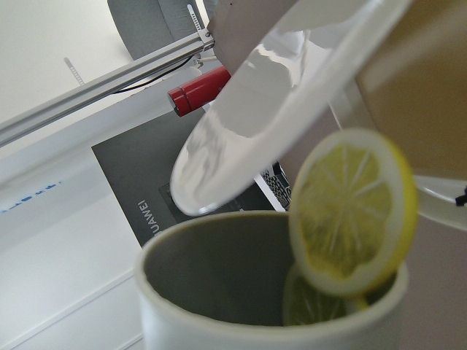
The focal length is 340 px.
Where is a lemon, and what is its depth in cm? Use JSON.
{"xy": [352, 218], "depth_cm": 11.5}
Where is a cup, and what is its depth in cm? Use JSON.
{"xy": [209, 273], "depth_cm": 13.8}
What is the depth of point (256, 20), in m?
0.494
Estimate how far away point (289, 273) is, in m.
0.143
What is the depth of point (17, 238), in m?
2.337
